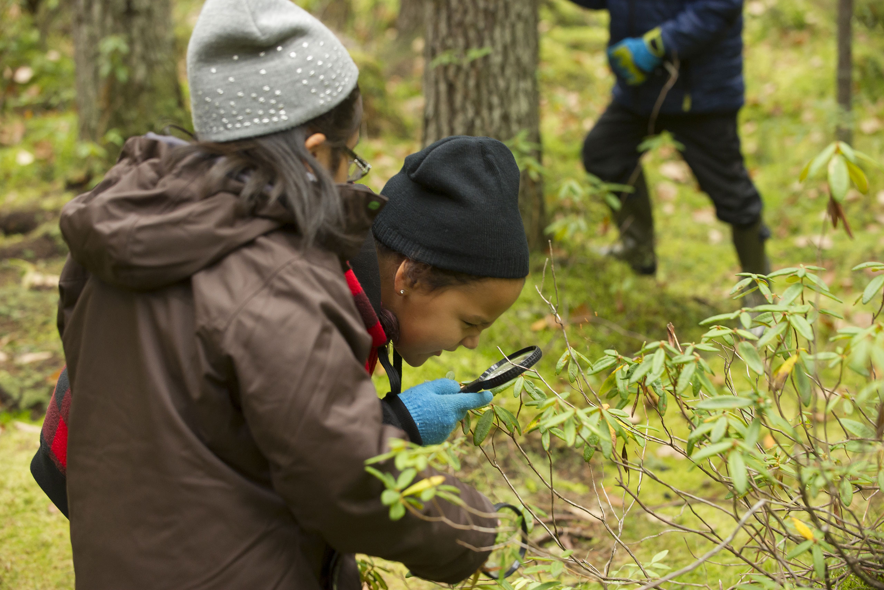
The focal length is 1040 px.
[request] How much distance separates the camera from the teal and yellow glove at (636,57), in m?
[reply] About 2.24 metres.
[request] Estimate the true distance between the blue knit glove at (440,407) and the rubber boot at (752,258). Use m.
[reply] About 1.37 metres.
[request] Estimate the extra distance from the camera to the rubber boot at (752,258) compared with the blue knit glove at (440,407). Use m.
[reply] About 1.15 metres.
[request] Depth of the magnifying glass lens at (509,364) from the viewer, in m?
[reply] About 1.32 metres.
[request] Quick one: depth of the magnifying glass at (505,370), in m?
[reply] About 1.31 metres.
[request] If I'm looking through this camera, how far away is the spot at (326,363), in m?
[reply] About 1.00 metres.
